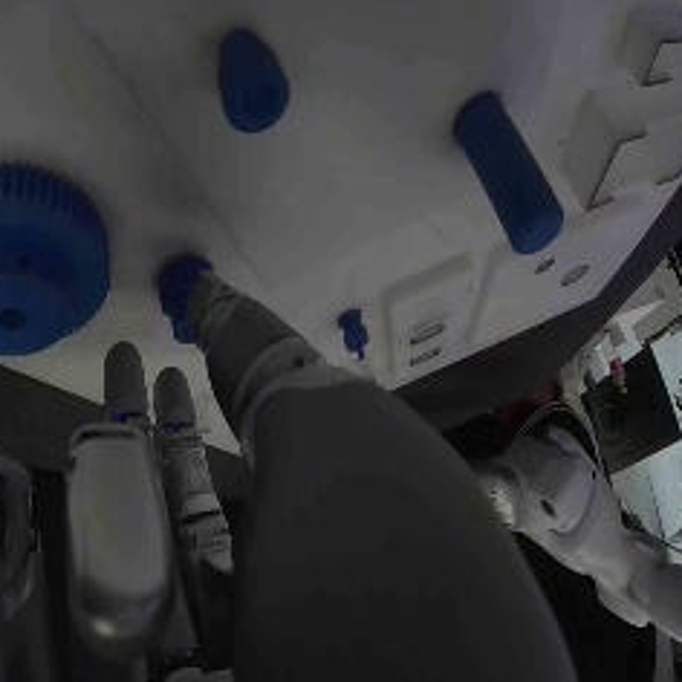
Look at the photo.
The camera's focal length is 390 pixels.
Measured from the camera, the small blue peg at <186, 275> is 12.9 centimetres away.
Of point <437, 88> and the blue gear at <15, 261>, the camera is closer to the blue gear at <15, 261>.
The distance between the lens and point <596, 391> is 169.8 centimetres.
From the camera's viewpoint, the farther of point <527, 96> and point <446, 252> is point <446, 252>.
From the small blue peg at <186, 275> to point <325, 56> it is 7.6 centimetres.
The camera sees point <313, 108> at a depth of 9.5 centimetres.
